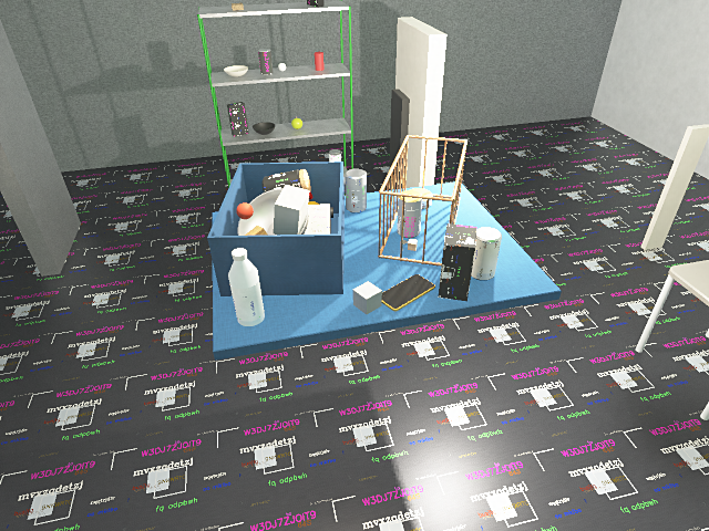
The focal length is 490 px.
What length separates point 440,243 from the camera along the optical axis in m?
1.378

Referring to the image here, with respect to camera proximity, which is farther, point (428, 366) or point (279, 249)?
point (428, 366)

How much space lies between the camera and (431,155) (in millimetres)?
2731

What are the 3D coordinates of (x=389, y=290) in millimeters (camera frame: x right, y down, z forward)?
(85, 61, 1200)

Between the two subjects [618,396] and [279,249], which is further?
[618,396]

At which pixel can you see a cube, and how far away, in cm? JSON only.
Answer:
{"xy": [367, 298], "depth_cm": 111.6}

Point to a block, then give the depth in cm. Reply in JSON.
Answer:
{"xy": [290, 210], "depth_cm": 113.1}

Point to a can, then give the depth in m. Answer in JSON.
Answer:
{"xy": [486, 253], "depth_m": 1.187}

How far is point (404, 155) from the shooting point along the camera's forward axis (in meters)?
1.496

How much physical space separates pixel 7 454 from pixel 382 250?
167.8 centimetres

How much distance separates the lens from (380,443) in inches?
74.43

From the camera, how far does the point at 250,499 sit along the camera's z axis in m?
1.717

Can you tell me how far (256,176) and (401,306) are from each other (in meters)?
0.611

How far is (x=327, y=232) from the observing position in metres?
1.316

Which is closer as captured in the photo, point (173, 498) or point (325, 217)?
point (325, 217)

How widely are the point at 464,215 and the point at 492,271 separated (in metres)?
0.328

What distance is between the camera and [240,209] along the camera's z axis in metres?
1.254

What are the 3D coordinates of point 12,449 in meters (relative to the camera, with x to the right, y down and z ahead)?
(-1.311, 0.707, 1.892)

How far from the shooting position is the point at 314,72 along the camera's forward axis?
263.2cm

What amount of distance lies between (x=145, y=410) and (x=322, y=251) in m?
1.352
